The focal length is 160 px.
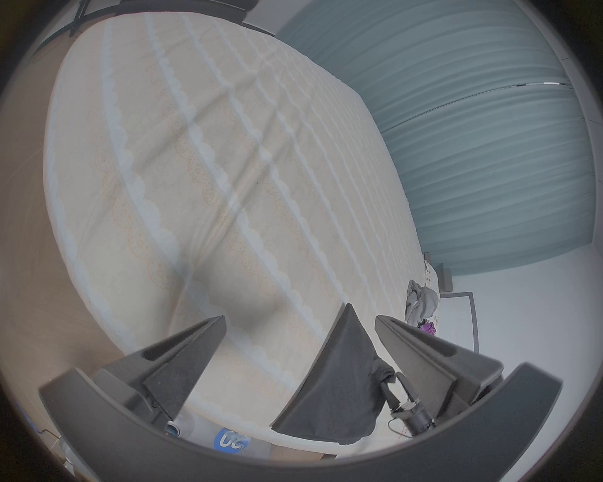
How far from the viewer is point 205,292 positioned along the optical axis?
0.405 ft

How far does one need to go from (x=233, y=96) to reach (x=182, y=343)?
27.1 cm

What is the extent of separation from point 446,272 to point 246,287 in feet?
6.96

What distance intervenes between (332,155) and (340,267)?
23.7 centimetres

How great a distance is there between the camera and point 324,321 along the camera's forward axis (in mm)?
220

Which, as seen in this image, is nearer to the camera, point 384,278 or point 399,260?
point 384,278

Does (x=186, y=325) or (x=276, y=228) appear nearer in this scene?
(x=186, y=325)

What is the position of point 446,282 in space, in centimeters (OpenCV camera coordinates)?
(153.5, 43.3, 133.4)

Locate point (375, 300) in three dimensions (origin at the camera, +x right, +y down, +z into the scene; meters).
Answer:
(0.177, 0.142, 0.354)

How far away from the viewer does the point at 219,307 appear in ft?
0.42

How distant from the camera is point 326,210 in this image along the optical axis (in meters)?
0.27

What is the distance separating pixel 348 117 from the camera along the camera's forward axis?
497 millimetres

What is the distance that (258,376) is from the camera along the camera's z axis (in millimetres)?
135

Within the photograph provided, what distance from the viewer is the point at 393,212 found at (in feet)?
2.01

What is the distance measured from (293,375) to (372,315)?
240 millimetres

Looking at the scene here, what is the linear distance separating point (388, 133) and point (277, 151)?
1469 mm

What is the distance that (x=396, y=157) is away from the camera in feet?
4.04

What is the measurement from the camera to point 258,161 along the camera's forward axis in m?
0.19

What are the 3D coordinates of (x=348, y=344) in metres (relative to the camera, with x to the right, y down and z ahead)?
(0.074, 0.163, 0.226)

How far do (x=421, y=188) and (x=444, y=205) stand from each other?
0.27m

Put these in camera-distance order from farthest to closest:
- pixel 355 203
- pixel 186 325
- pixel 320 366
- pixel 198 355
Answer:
pixel 355 203 → pixel 320 366 → pixel 186 325 → pixel 198 355

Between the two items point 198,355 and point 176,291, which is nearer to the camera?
point 198,355

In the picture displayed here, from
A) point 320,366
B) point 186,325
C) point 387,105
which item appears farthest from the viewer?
point 387,105
